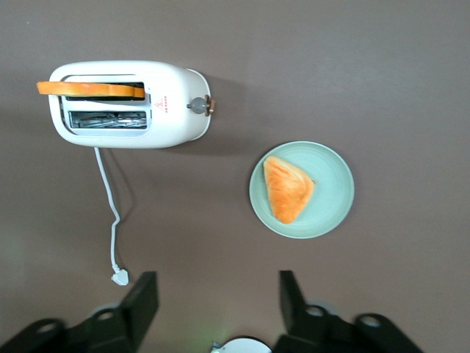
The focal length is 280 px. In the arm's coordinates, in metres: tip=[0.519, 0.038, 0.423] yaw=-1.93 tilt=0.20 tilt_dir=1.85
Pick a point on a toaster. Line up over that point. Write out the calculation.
Toaster: pixel (128, 103)
Spot straight below the gripper: (267, 152)
Offset right in the image: about -0.200 m
Offset up in the image: about 0.097 m
Image right, in the arm's axes = (cos(yaw), sin(yaw)) = (cos(-1.93), sin(-1.93)) = (-0.352, -0.936)
Image up, in the arm's axes = (-sin(yaw), cos(yaw)) = (0.936, -0.352)
Move = offset right * image right + offset up * image up = -0.200 * (-0.352, -0.936) + 0.097 * (0.936, -0.352) = (0.161, 0.153) m
New position = tip + move = (0.519, 0.038) + (0.161, 0.153) = (0.680, 0.191) m
Length of the move = sqrt(0.161^2 + 0.153^2) = 0.222 m
Lined up before the move (within 0.02 m)? 0.222 >= 0.02, so no
